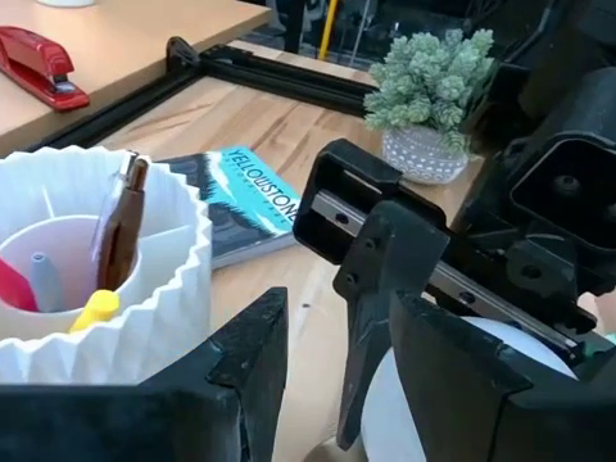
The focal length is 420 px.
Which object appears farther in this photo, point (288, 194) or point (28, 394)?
point (288, 194)

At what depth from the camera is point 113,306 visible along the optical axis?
12.7 centimetres

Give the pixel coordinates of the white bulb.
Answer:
(370,411)

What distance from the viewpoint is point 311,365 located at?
0.264 m

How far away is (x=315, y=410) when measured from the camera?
0.241m

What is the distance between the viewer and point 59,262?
18.5 cm

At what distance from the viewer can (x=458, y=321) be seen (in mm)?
85

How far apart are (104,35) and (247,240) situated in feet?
1.756

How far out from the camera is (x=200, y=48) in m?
0.694

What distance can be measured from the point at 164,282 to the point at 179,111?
36.7 centimetres

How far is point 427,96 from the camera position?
1.271 feet

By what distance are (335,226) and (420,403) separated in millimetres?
107

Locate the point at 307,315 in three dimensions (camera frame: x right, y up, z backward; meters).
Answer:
(-0.001, -0.059, -0.294)

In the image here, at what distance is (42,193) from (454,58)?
0.341 m

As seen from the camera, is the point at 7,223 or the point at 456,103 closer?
the point at 7,223

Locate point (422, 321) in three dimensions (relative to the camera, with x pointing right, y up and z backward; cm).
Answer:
(2.3, -1.8, -8.4)

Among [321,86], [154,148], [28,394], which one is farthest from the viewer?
[321,86]

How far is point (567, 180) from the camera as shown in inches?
5.27
